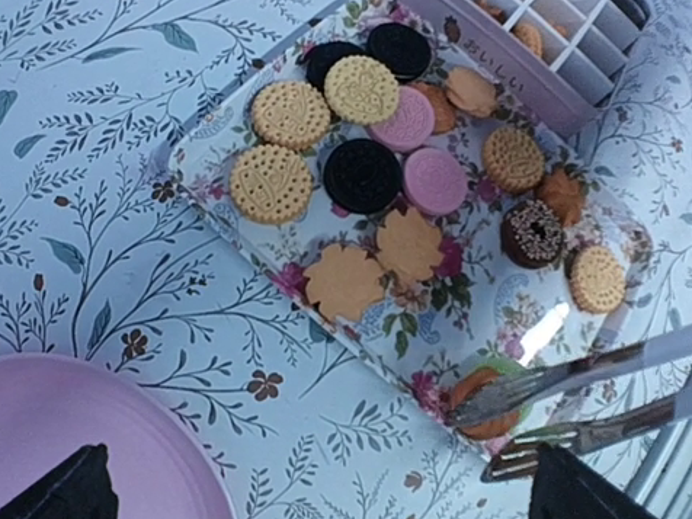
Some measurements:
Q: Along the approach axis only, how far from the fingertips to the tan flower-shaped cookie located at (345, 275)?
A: Around 17.1 cm to go.
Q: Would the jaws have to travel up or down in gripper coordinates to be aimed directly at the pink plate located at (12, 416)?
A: To aim directly at the pink plate located at (12, 416), the end effector must shift, in its own frame, down.
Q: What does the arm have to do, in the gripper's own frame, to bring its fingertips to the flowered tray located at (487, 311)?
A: In the end effector's own frame, reaching the flowered tray located at (487, 311) takes a move of 10.3 cm right, 8.5 cm down and 18.1 cm forward.
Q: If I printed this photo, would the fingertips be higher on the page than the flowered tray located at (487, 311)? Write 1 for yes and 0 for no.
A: 0.
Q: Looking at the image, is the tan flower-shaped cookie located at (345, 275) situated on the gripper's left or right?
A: Should be right.
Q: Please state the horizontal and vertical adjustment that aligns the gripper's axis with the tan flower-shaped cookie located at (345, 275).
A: In the gripper's own frame, pointing the fingers straight at the tan flower-shaped cookie located at (345, 275) calls for a shift of 1.3 cm right and 5.2 cm down.
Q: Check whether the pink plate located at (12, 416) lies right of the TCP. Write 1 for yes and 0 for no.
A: 0
